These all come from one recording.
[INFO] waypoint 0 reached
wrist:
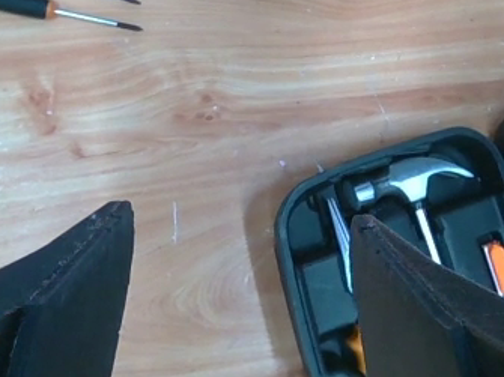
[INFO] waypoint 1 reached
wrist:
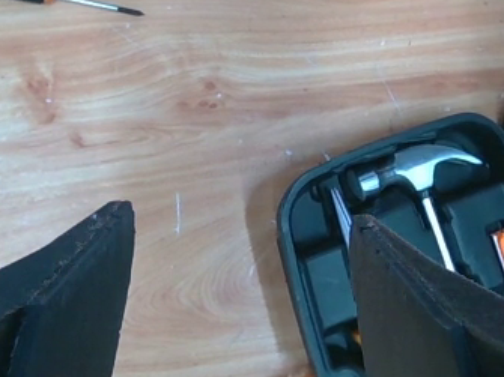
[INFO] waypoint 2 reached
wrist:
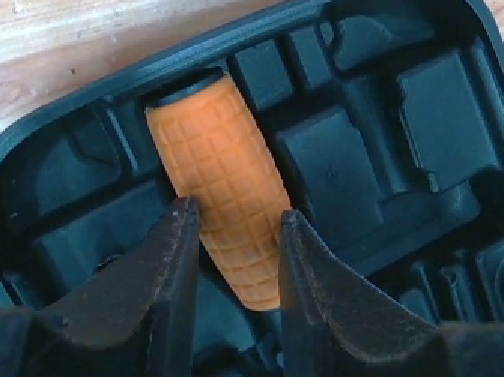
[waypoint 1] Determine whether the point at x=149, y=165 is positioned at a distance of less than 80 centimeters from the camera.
yep

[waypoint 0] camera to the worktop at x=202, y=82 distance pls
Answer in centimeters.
Roughly 33.8 centimeters.

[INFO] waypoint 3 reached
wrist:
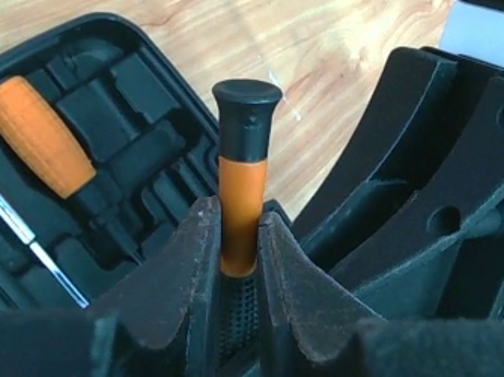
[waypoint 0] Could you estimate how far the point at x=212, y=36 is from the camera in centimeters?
It's 34.1 centimeters away.

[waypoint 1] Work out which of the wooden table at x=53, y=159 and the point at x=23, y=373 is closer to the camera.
The point at x=23, y=373 is the nearer one.

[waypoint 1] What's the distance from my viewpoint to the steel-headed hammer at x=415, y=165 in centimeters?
Maybe 32.4 centimeters.

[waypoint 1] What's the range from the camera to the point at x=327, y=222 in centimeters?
Approximately 32.4 centimeters.

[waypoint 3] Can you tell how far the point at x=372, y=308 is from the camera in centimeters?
Roughly 15.8 centimeters.

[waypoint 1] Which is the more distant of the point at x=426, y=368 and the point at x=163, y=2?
The point at x=163, y=2 is the more distant one.

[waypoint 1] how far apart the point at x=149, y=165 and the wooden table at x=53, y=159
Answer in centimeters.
~5.1 centimeters

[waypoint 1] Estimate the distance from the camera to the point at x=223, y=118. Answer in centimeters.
The camera is 32.8 centimeters from the point at x=223, y=118.

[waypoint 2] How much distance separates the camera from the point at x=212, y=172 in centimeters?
I'd say 14.1 centimeters.

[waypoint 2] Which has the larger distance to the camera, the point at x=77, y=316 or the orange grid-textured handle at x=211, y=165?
The orange grid-textured handle at x=211, y=165 lies farther out.

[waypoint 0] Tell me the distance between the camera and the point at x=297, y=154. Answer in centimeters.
Maybe 34.8 centimeters.

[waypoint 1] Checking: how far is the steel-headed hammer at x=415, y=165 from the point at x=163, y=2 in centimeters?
Around 16.7 centimeters, point to point.

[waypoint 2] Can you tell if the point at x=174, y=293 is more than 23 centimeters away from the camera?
nope

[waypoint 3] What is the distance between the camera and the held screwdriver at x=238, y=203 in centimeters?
The camera is 13.9 centimeters from the held screwdriver at x=238, y=203.

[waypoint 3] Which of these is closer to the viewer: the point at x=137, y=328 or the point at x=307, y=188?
The point at x=137, y=328 is closer to the camera.

